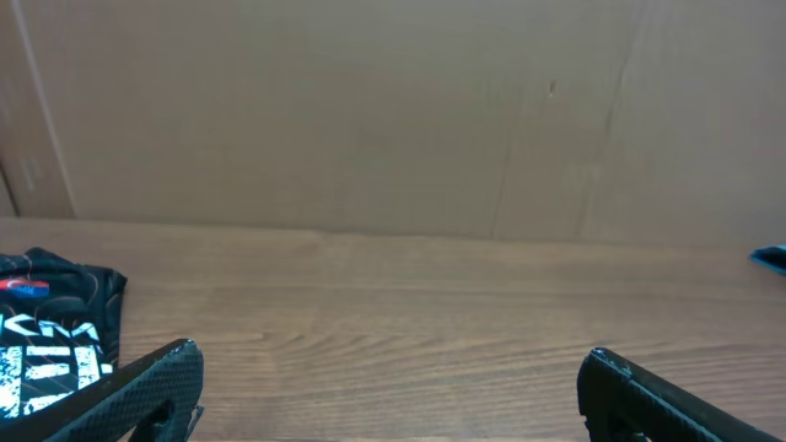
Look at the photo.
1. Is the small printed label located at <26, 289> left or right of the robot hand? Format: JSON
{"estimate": "left"}
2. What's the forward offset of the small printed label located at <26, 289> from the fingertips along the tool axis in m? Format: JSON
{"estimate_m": 0.198}
